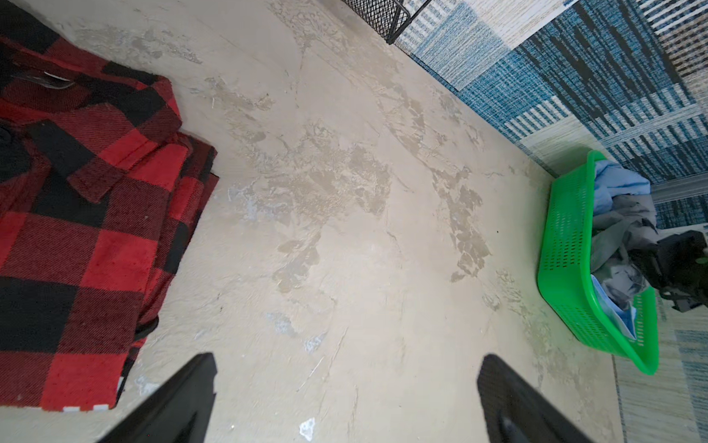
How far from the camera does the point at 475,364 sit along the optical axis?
16.74 inches

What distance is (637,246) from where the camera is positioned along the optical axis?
52.5 centimetres

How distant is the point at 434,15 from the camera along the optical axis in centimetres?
46.1

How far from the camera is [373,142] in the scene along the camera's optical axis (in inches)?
16.03

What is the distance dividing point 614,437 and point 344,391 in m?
0.644

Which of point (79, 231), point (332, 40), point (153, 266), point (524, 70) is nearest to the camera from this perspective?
point (79, 231)

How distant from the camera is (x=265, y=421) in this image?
0.862ft

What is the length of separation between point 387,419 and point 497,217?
37.8 cm

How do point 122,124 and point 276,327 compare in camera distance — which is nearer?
point 122,124

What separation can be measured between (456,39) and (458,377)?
50.8 cm

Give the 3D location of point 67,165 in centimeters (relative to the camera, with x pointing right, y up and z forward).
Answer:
(-19.1, 3.5, 18.2)

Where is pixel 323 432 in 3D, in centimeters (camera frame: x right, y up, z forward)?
(-3.1, -19.3, 28.9)

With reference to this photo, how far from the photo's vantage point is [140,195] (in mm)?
206

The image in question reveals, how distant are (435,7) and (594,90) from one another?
34.4 cm

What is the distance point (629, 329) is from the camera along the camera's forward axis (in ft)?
1.697

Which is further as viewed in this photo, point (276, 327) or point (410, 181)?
point (410, 181)

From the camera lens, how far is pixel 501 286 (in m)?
0.501

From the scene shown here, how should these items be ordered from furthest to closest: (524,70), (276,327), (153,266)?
(524,70) > (276,327) > (153,266)

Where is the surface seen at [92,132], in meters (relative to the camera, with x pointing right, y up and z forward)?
(-0.184, 0.059, 0.191)

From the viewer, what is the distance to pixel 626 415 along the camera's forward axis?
65.4 centimetres

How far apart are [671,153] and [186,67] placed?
93.6 cm

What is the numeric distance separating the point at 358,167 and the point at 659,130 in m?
0.658

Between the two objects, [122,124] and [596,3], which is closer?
[122,124]
